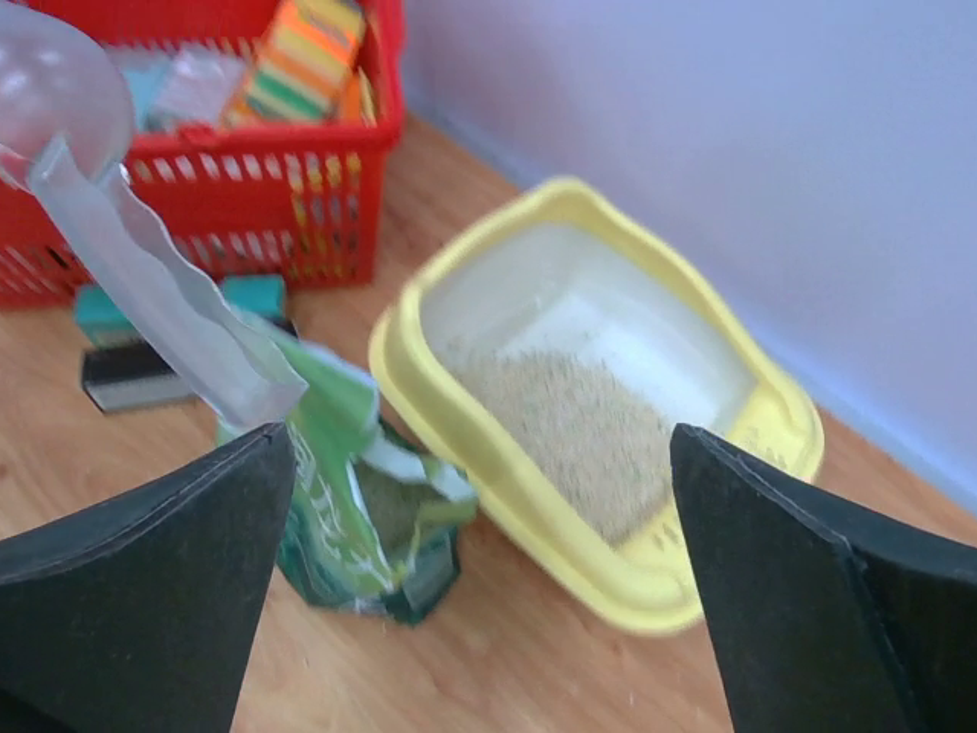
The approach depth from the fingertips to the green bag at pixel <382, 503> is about 8.8 cm.
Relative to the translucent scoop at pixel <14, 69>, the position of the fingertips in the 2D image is lower.
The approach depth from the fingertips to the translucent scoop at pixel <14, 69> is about 12.6 cm.
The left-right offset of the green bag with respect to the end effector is 5.1 cm to the left.
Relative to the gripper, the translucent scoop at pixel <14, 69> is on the left.
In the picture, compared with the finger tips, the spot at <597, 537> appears lower.
